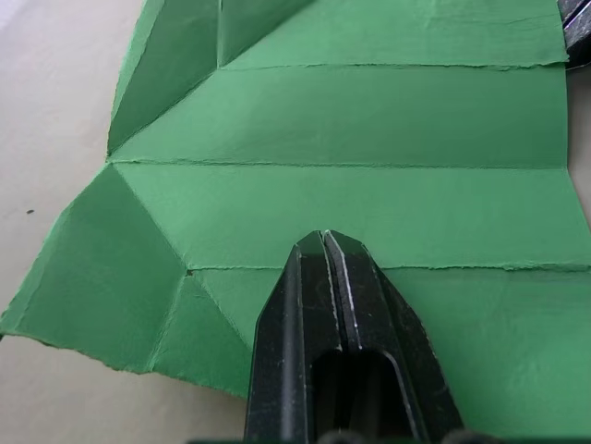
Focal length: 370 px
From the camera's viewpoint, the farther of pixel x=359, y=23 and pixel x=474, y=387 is pixel x=359, y=23.
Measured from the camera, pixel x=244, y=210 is 0.105 m away.
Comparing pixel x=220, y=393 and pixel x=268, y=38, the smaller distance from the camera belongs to pixel x=220, y=393.
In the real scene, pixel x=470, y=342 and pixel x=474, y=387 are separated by 0.010 m, point to point.
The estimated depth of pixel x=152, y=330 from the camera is 0.082 m.
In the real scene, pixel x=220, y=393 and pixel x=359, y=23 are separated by 0.126 m, point to point.
